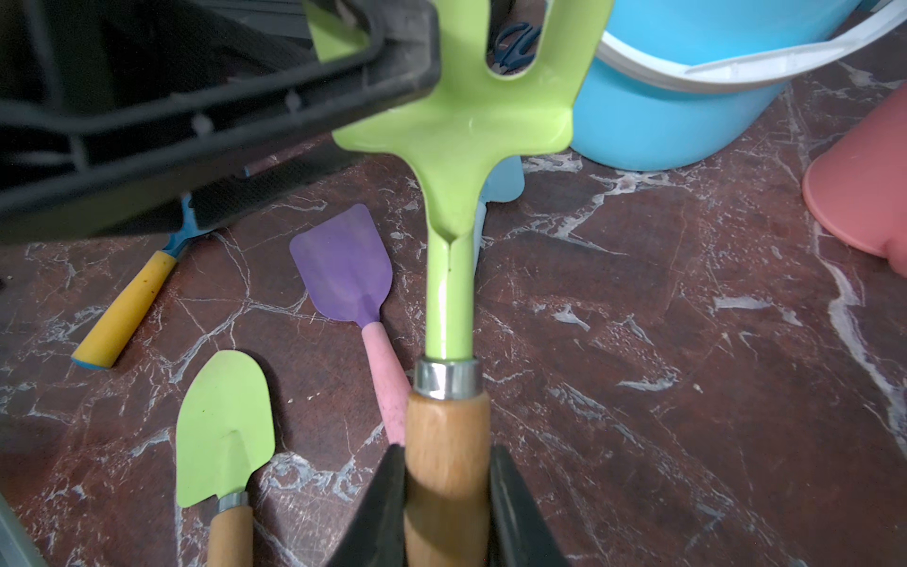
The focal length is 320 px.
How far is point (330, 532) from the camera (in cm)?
20.1
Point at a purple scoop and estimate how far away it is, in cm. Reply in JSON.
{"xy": [338, 253], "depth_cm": 27.4}
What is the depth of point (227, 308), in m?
0.282
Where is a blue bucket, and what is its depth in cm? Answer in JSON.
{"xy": [644, 126], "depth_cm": 22.4}
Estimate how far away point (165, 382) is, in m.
0.262
